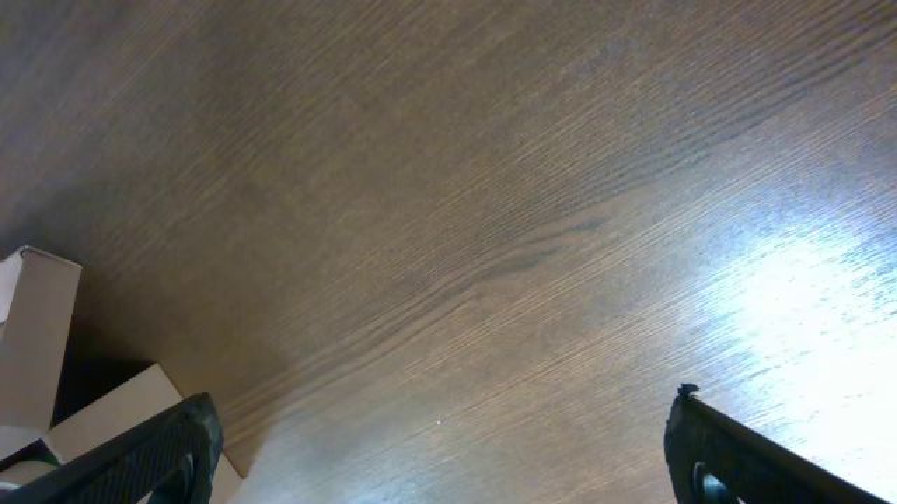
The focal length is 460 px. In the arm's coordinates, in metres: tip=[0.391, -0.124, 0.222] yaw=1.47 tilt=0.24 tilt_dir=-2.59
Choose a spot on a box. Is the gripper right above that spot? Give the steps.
Box: at (38, 277)
Where the gripper would land: (494, 223)
Gap right in the image: about -0.342 m
Gap up in the image: about -0.048 m
Image right, in the arm's axes = (cos(yaw), sin(yaw)) = (cos(1.47), sin(1.47)) = (0.101, 0.995)
Image up, in the arm's axes = (-sin(yaw), cos(yaw)) = (-0.995, 0.101)
Move = gap right * image right + gap up * image up = -0.342 * (0.101, 0.995) + (-0.048) * (-0.995, 0.101) = (0.013, -0.345) m
Target = tip + move = (0.391, -0.124) + (0.013, -0.345) = (0.404, -0.469) m
Distance to move = sqrt(0.013^2 + (-0.345)^2) = 0.345 m
Lined up (within 0.02 m)? 0.345 >= 0.02, so no
